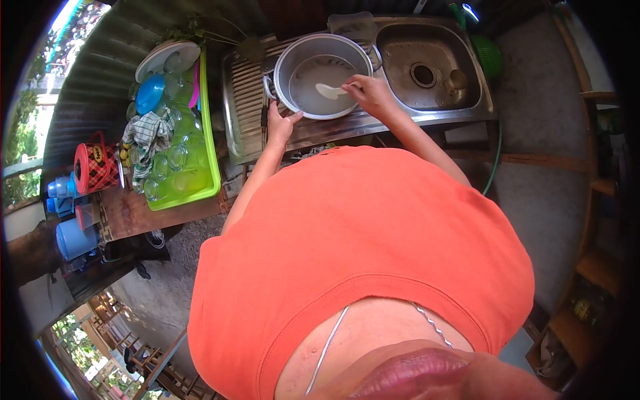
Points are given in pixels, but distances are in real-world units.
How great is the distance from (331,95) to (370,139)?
22.37 inches

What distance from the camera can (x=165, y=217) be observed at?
636 millimetres

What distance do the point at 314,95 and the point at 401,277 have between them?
1.768 ft

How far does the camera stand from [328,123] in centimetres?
59.2

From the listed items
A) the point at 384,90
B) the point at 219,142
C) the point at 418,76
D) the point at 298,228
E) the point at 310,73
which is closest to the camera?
the point at 298,228

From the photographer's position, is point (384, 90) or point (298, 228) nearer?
point (298, 228)

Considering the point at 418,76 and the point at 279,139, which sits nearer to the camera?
the point at 279,139

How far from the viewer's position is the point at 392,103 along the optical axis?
0.350 m

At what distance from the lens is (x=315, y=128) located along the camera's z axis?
2.005ft

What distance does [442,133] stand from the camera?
1.178 m

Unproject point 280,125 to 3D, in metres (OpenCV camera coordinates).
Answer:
(-0.079, -0.144, 0.407)

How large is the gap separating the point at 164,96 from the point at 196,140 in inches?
7.46

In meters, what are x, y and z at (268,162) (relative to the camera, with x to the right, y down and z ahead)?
(-0.099, -0.065, 0.400)

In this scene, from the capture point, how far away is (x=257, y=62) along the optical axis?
1.816ft

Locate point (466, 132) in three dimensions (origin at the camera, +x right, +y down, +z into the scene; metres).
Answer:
(0.857, -0.360, 0.921)

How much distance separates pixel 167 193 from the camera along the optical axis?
547mm

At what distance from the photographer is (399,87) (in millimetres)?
646

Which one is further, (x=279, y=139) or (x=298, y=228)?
(x=279, y=139)

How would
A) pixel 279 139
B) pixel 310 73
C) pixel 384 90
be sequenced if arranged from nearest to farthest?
pixel 384 90
pixel 279 139
pixel 310 73

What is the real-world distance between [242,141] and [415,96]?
24.96 inches

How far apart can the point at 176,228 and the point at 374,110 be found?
165.8 centimetres

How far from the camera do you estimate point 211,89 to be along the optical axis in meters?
0.714

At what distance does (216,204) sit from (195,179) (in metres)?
0.105
